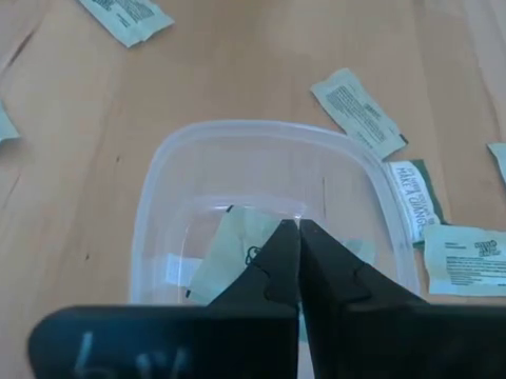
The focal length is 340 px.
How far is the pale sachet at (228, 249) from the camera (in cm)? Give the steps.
Real size ≈ 5.0 cm
Opposite edges: (189, 299), (259, 210)
Size in the image = sqrt((259 - 189)^2 + (299 - 210)^2) = 113 px
Depth = focal length * real size / size in the image = 340 * 5.0 / 113 = 15.0 cm
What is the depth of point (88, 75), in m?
0.17
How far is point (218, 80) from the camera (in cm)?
19.1
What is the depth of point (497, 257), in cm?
17.7
